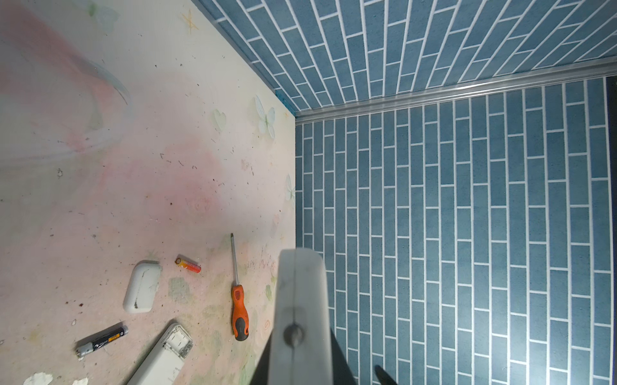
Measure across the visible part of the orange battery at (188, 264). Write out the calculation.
Actual size ≈ 4.1 cm
Edges: (176, 259), (200, 270)
Size in pixels = √((200 − 176)² + (270 − 259)²) = 26 px
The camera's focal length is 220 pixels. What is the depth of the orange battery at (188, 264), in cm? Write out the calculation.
Depth = focal length × actual size ÷ size in pixels = 220 × 4.1 ÷ 26 = 34.7 cm
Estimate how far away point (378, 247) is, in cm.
73.2
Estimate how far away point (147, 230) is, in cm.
28.0
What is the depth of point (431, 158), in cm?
67.9
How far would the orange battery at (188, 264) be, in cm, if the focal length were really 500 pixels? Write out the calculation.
Depth = focal length × actual size ÷ size in pixels = 500 × 4.1 ÷ 26 = 78.8 cm
